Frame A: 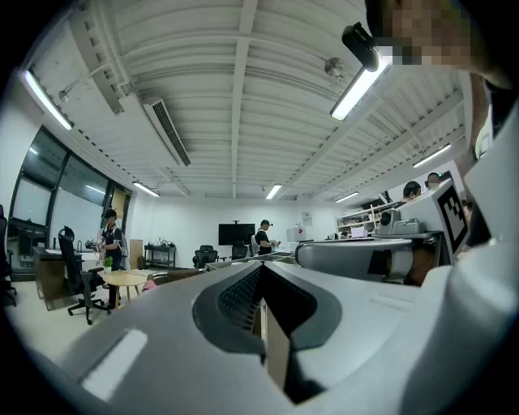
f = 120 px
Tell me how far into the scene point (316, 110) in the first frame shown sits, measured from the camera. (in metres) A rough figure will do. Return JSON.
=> {"estimate_m": 1.6}
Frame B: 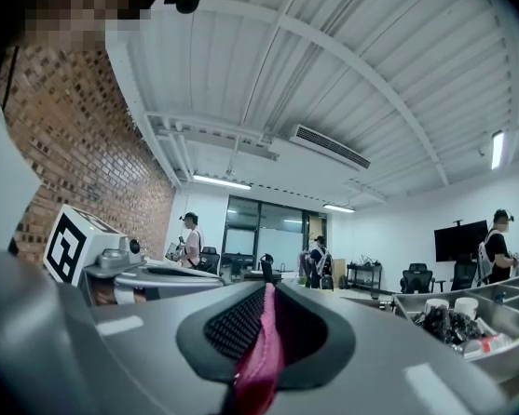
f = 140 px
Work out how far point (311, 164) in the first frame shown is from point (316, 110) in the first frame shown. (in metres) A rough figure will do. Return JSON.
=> {"estimate_m": 1.3}
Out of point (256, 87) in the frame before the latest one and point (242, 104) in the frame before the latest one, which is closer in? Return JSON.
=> {"estimate": "point (256, 87) in the frame before the latest one"}
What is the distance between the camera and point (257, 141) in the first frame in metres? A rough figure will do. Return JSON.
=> {"estimate_m": 2.1}
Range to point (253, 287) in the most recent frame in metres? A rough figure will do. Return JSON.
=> {"estimate_m": 0.1}
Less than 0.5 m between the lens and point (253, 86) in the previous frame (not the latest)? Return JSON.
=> {"estimate": false}
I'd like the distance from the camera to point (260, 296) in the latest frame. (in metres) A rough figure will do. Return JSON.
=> {"estimate_m": 0.1}
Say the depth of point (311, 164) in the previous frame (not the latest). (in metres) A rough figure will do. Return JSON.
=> {"estimate_m": 2.7}
